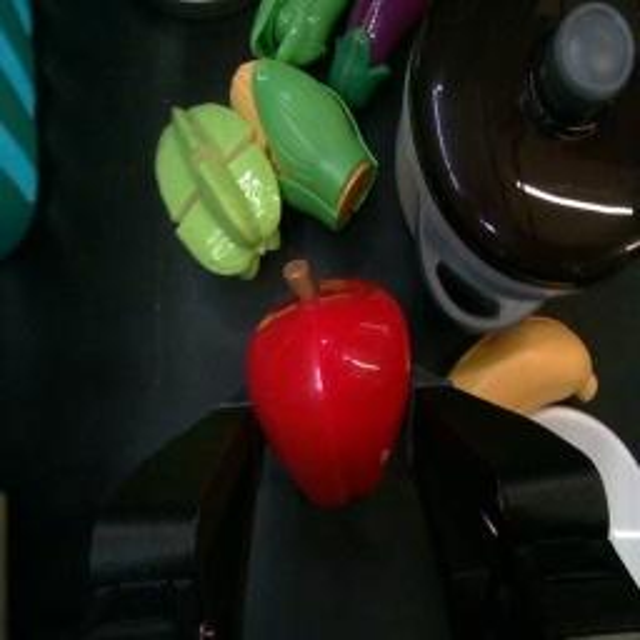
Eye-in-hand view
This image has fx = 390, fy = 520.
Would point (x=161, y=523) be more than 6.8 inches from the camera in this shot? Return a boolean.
false

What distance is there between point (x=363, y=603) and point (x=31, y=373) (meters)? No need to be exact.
Point (x=363, y=603) and point (x=31, y=373) sit about 0.20 meters from each other.

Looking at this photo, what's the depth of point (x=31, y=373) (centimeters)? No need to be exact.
Point (x=31, y=373) sits 21 centimeters from the camera.

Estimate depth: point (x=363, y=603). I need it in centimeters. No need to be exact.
Point (x=363, y=603) sits 20 centimeters from the camera.

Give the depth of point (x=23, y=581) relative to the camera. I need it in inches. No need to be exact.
The range from the camera to point (x=23, y=581) is 8 inches.

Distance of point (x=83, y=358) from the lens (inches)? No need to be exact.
Point (x=83, y=358) is at a depth of 8 inches.

